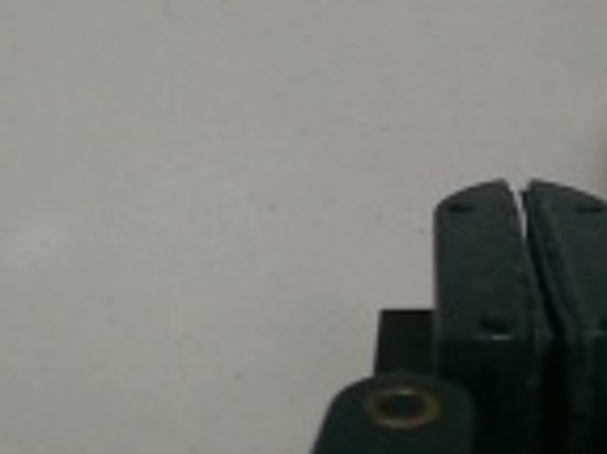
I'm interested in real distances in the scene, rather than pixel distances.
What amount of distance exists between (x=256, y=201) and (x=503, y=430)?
0.344 ft

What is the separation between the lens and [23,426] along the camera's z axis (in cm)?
16.5

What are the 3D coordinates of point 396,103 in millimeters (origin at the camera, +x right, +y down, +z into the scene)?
(18, -23, 174)

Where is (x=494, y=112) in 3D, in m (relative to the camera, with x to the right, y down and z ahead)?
(0.036, -0.021, 0.169)

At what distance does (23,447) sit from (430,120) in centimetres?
9.0

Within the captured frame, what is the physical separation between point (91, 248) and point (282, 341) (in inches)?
1.61

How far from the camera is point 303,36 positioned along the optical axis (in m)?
0.185

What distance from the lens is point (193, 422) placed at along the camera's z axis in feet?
0.520

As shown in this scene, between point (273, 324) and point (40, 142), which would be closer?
point (273, 324)

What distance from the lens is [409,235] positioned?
16.3 centimetres

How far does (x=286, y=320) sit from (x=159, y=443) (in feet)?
0.094

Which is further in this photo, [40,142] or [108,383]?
[40,142]

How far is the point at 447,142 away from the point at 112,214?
0.063 m

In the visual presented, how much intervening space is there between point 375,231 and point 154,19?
6.7 cm

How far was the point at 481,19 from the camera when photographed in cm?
17.8

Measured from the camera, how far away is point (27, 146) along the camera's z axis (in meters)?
0.188

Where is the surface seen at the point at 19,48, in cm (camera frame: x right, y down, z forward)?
(-5.7, -3.7, 19.8)

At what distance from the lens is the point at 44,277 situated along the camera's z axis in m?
0.175

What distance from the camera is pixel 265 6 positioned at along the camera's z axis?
0.189m

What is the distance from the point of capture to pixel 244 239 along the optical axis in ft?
0.557
